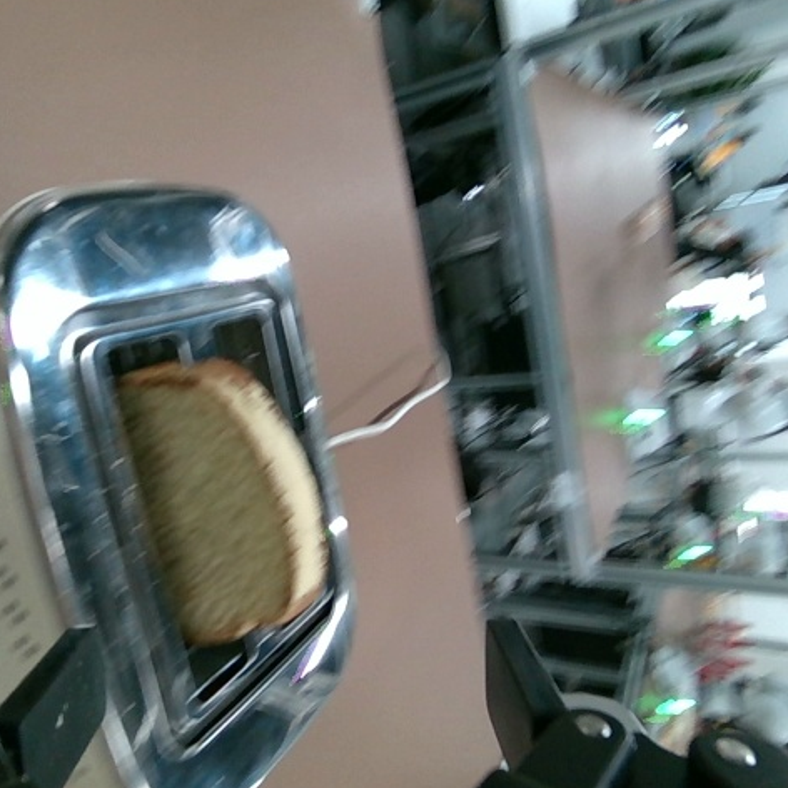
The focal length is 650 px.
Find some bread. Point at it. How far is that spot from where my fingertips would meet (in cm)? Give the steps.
Where the fingertips would meet: at (297, 633), depth: about 16.4 cm
Bread: at (221, 498), depth: about 23.0 cm
Forward = object depth - fingertip depth = 23.0 - 16.4 = 6.6 cm
Right of the fingertips: about -3.1 cm
Down from the fingertips: about -2.4 cm
Distance = sqrt(forward^2 + right^2 + down^2) = sqrt(6.6^2 + (-3.1)^2 + (-2.4)^2) = 7.7 cm
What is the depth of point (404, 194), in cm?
79.4
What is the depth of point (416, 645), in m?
0.752
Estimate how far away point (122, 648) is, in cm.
21.5
